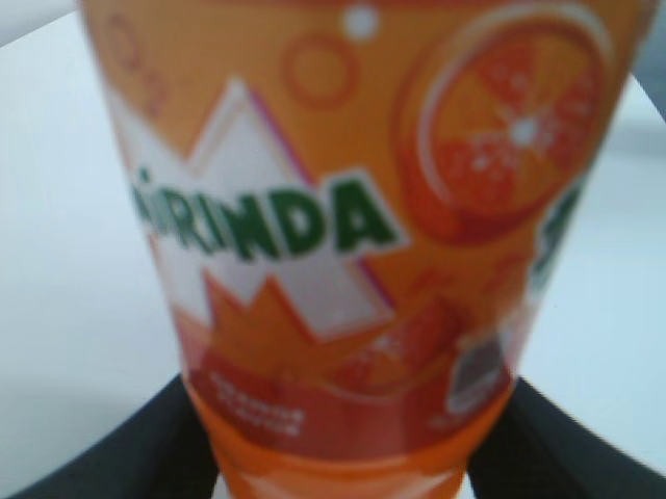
L/R offset to the bottle seen at (342,457) ... left: 0.001 m
